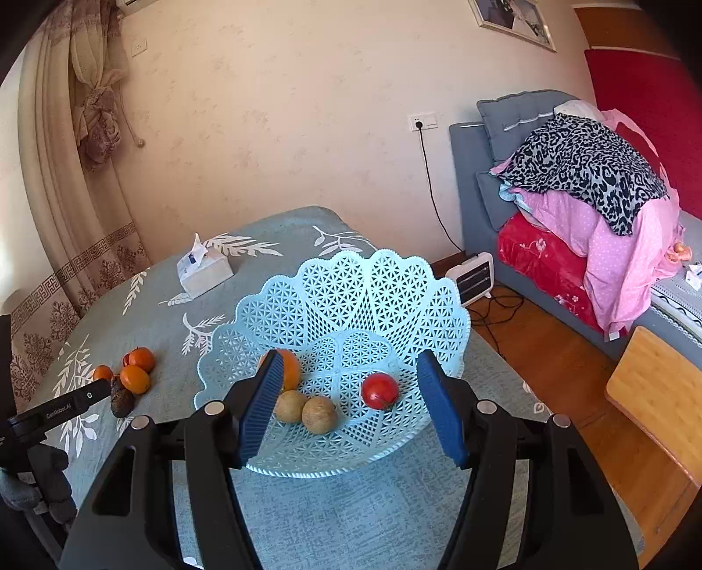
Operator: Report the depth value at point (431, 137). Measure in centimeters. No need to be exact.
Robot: In this image, the depth of point (431, 137) is roughly 125 centimeters.
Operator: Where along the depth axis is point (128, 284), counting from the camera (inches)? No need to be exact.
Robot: Measured from the camera, point (128, 284) is 21 inches away.
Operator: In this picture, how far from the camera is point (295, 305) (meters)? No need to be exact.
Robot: Point (295, 305) lies at roughly 0.28 meters from the camera.
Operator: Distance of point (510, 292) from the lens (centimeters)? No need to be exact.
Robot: In this image, the depth of point (510, 292) is roughly 129 centimeters.
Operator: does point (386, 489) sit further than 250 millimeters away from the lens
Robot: Nope.
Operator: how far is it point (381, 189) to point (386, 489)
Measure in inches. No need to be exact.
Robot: The real-world distance between point (381, 189) and point (386, 489) is approximately 53 inches.
